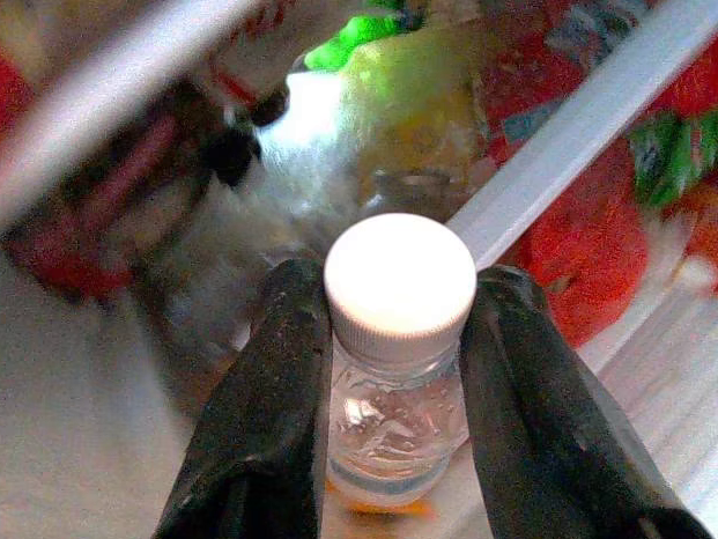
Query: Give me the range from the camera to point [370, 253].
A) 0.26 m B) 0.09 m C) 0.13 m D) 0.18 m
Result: B
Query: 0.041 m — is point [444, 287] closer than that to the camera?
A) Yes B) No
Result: B
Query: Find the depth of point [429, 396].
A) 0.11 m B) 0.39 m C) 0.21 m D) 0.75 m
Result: A
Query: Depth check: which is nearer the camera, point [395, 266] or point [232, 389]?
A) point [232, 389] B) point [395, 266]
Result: A
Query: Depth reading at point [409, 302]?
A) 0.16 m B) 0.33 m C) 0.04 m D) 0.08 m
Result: D
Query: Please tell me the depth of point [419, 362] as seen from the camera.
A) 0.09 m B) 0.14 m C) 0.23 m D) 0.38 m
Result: A
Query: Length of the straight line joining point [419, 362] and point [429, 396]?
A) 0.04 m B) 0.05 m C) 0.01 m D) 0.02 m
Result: D
